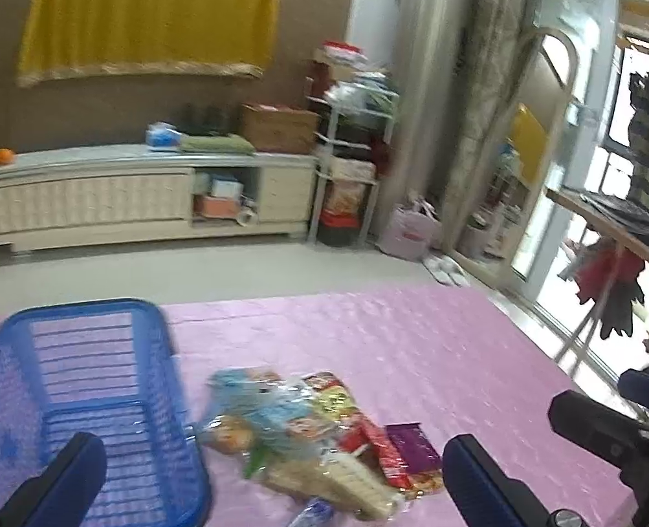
Give me the range from the camera to the pink tablecloth at (x=426, y=350). I need it in millimetres.
Answer: 606mm
Please determine whether the point at (x=503, y=281) is closer to the camera than the point at (x=552, y=362). Answer yes or no.
Answer: no
Depth reading at the point at (x=464, y=81)? I need it in millimetres.
Answer: 1909mm
Which has the lower depth value, the point at (x=513, y=467) or the point at (x=550, y=141)?
Answer: the point at (x=513, y=467)
How far is the point at (x=265, y=97) from me, looking through this camera? I need it in millimetres.
Answer: 1864mm
